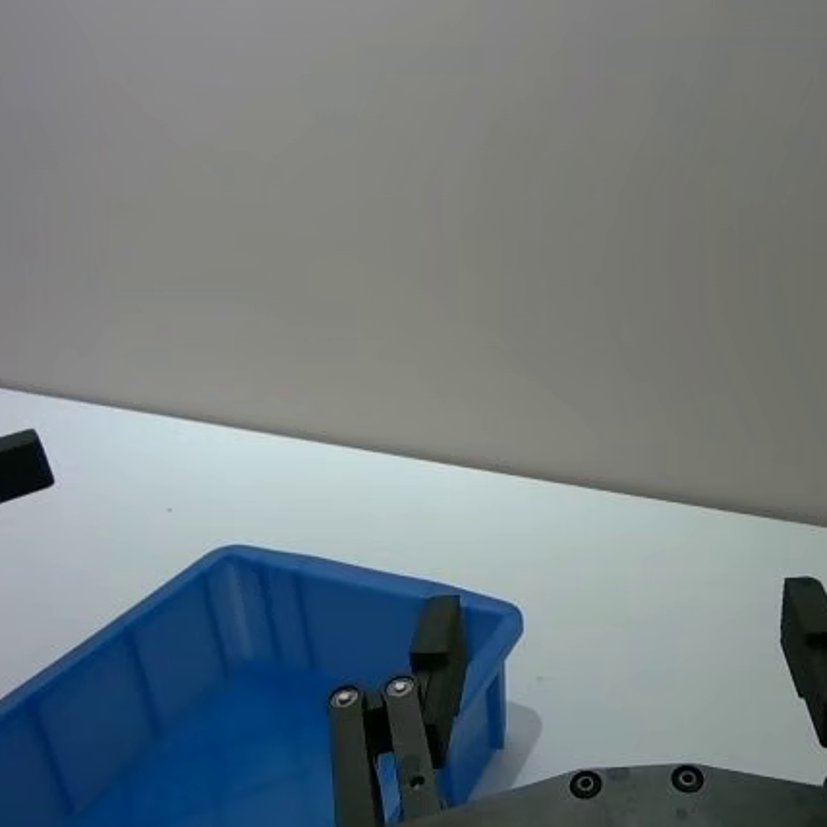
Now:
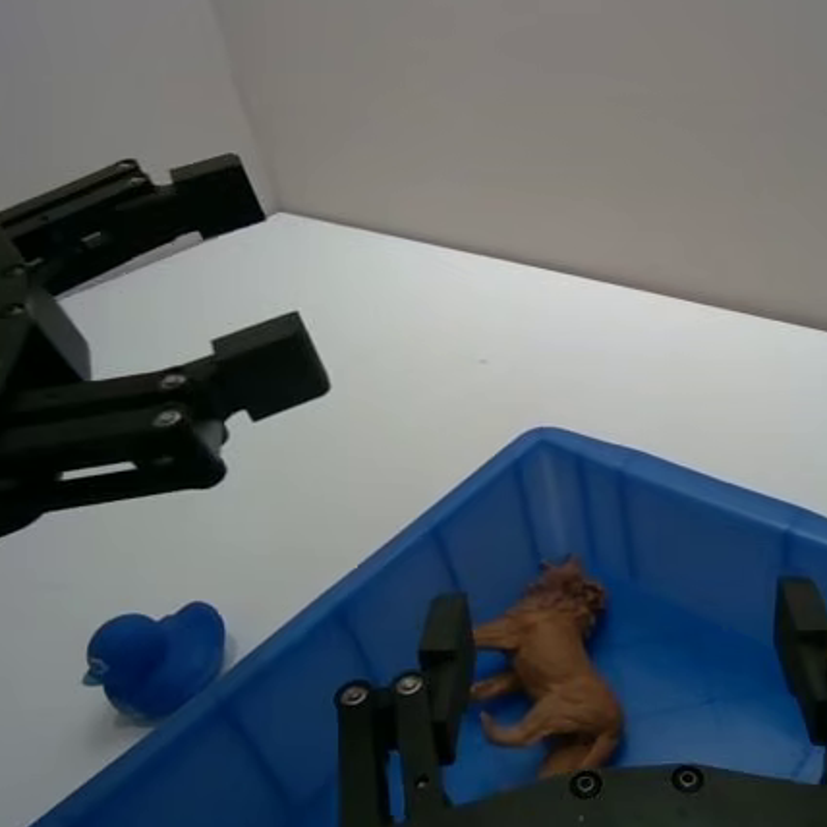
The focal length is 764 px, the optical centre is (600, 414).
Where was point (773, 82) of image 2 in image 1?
[422, 279]
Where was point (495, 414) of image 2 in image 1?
[182, 554]
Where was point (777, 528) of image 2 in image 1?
[417, 597]
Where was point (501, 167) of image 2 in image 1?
[188, 337]
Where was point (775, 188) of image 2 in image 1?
[430, 358]
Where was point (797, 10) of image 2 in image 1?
[435, 231]
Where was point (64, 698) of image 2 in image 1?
out of view
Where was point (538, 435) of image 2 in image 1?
[224, 552]
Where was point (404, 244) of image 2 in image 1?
[81, 407]
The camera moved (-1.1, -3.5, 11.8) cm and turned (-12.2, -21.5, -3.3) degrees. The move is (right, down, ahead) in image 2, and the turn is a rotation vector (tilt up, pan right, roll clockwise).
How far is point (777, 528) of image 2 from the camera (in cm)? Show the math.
Match in image 1: (417, 597)
Lens distortion: small
With the camera's turn undone = (417, 597) rotated by (12.2, 21.5, 3.3) degrees = (704, 425)
Disparity in y = 425 − 528 = -103 px
Pixels from centre = 425 − 414 = 11 px
Depth = (focal length × move down − pixels from centre × move ahead) / disparity = (764 × (-3.5) − 11 × 11.8) / (-103) = (-2674 − 129.8) / (-103) = -2803.8 / (-103) = 27.2 cm
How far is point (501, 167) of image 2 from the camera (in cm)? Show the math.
Match in image 1: (188, 337)
Lens distortion: small
With the camera's turn undone = (188, 337) rotated by (12.2, 21.5, 3.3) degrees = (508, 170)
Disparity in x = 508 − 501 = 7 px, too small to triangulate
Depth by eye ≈ 62.5 cm
